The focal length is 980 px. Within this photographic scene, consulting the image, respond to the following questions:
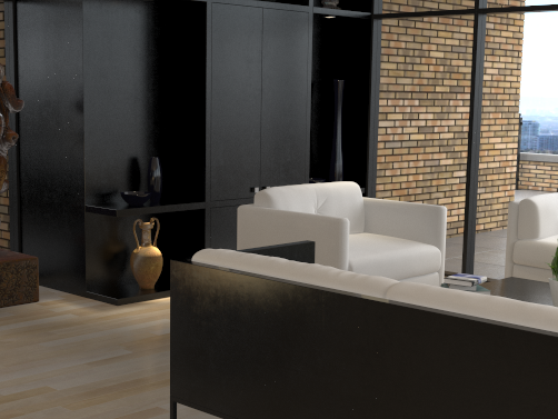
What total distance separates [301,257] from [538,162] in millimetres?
3383

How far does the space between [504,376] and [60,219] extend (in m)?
4.53

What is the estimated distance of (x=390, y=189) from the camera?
810 cm

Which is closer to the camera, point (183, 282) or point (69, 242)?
point (183, 282)

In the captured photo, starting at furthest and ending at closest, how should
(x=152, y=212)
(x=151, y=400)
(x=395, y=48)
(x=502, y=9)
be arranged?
(x=395, y=48) > (x=502, y=9) > (x=152, y=212) > (x=151, y=400)

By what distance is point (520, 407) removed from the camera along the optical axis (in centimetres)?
281

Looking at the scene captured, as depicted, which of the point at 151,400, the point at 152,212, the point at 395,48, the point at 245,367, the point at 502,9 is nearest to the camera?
the point at 245,367

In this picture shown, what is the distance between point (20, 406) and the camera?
4.35 metres

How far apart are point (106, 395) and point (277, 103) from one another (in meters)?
3.35

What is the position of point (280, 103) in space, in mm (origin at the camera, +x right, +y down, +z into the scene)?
(12, -786, 7368)

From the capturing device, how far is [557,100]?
7030 mm

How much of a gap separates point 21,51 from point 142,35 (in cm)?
90

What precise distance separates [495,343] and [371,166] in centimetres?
540

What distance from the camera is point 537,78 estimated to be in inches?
281

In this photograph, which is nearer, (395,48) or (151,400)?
(151,400)

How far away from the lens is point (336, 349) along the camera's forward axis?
328 cm

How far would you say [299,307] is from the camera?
3386 mm

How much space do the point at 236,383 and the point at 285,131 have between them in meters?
4.00

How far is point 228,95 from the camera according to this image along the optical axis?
22.9ft

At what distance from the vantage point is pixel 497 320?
2.90 meters

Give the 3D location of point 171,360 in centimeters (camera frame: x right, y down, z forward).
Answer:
(-43, 60, 389)

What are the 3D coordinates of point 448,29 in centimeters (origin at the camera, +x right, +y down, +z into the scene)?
(130, -138, 762)

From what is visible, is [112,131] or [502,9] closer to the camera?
[112,131]
